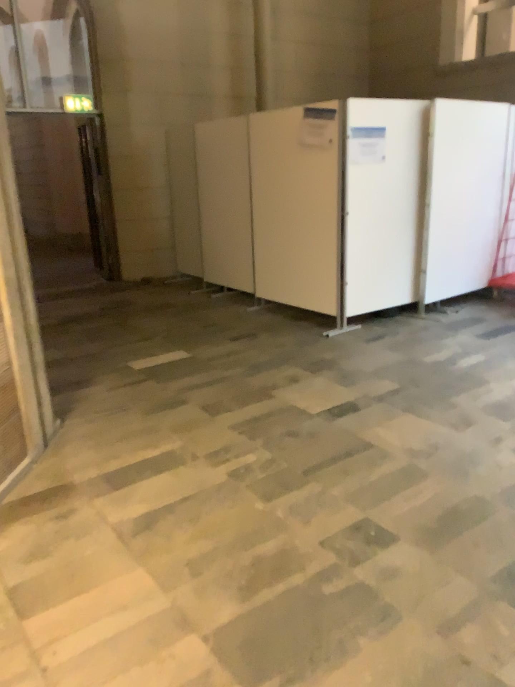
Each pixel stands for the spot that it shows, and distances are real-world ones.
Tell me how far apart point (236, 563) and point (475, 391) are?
2146mm

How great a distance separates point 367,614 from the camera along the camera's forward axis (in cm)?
188

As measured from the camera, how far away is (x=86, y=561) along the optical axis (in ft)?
7.25

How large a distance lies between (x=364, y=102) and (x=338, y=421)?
281 centimetres

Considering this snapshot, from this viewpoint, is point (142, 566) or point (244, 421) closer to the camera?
point (142, 566)

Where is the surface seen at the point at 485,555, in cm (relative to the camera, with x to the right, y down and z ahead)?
(87, 83, 215)

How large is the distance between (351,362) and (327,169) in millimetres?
1722

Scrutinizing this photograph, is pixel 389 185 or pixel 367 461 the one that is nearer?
pixel 367 461

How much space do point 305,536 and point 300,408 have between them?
4.25 feet

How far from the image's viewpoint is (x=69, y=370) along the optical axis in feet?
14.1

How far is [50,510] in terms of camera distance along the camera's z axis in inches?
100

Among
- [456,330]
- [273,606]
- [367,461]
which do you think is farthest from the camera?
[456,330]

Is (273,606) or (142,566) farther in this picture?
(142,566)

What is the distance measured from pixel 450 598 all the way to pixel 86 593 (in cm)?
128

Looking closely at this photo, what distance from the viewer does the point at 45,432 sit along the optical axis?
302 cm

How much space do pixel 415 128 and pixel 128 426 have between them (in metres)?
3.59

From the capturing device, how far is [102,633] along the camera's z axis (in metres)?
1.86

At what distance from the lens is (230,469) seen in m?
2.85

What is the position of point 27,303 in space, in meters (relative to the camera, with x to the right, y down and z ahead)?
(-1.17, -0.17, 2.88)

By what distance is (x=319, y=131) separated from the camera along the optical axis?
4.79m

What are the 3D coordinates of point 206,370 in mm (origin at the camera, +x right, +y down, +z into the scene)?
(-373, 258, 4246)

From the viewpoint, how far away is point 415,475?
2.71m

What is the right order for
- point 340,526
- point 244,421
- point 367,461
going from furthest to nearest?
1. point 244,421
2. point 367,461
3. point 340,526
